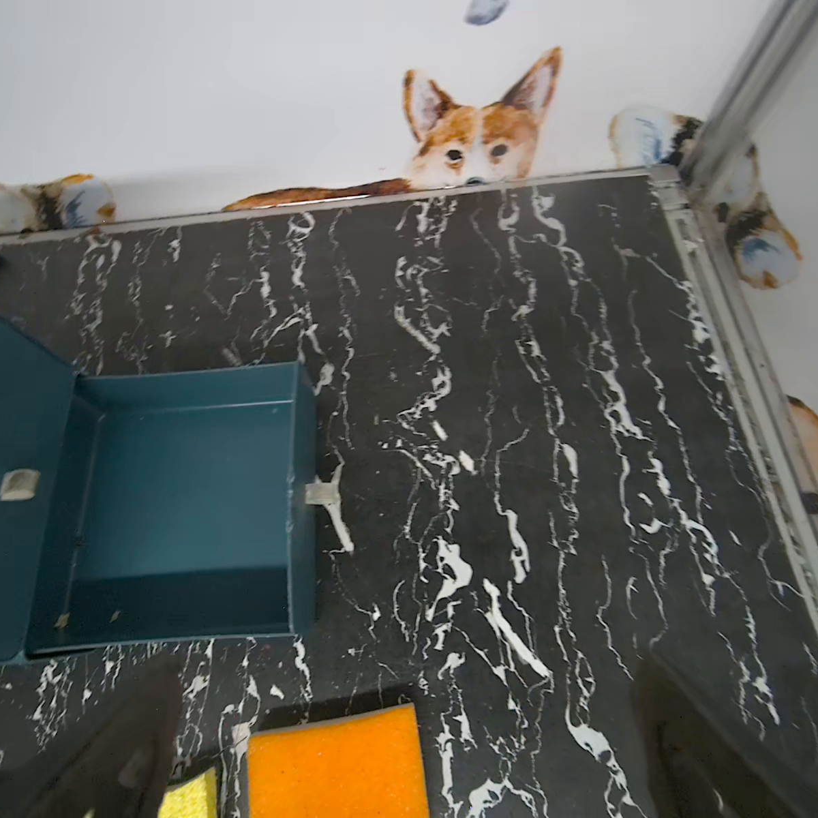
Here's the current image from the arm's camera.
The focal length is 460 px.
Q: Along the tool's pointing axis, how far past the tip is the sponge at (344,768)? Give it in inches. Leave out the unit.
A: 4.3
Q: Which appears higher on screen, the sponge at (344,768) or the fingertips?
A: the fingertips
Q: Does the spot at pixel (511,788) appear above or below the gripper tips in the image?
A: below
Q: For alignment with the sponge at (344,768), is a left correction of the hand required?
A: yes
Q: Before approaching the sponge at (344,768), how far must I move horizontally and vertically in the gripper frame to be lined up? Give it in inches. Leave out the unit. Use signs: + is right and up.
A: [-1.7, -9.5]
